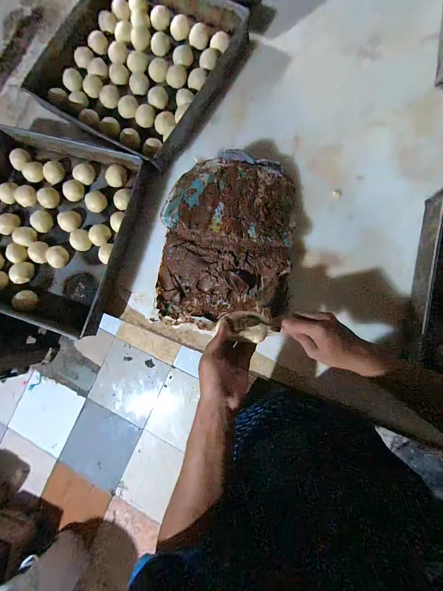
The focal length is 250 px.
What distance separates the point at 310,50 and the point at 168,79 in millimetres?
354

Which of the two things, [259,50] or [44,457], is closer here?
[259,50]

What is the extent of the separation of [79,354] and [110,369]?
241 millimetres

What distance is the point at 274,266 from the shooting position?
0.50 meters

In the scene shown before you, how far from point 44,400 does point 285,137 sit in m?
2.10

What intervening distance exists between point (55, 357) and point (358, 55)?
6.797 feet

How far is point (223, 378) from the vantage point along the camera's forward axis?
0.37 m

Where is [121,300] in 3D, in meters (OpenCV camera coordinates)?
(-0.238, 0.012, 0.590)

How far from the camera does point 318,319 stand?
397 millimetres

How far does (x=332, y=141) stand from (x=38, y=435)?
7.613 ft

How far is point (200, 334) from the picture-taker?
55.6cm

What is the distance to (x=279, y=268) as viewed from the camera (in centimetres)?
50.3

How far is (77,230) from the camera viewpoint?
58.9 centimetres

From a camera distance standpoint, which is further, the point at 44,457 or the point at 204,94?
the point at 44,457

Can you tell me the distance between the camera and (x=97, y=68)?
2.127 feet

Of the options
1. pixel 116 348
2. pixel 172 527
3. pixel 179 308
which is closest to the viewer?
pixel 172 527

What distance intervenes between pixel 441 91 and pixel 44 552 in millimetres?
2638

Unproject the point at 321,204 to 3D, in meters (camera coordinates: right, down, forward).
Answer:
(0.220, -0.201, 0.547)

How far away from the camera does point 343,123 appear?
570 millimetres

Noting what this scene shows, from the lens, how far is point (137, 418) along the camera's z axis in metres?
1.56

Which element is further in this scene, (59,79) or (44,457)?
(44,457)

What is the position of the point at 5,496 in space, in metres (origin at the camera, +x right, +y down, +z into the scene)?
(-1.353, 1.254, 1.553)

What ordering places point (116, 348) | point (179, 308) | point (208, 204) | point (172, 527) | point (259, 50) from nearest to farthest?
point (172, 527) < point (208, 204) < point (179, 308) < point (259, 50) < point (116, 348)
